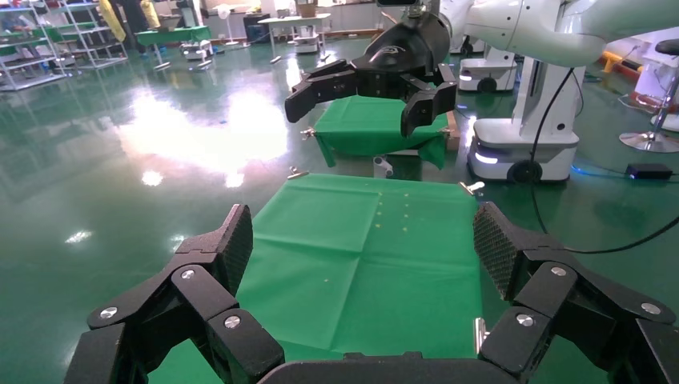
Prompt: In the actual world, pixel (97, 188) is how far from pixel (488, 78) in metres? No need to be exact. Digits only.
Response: 3.8

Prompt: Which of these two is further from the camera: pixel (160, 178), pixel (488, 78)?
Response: pixel (488, 78)

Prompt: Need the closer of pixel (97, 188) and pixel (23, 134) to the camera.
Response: pixel (97, 188)

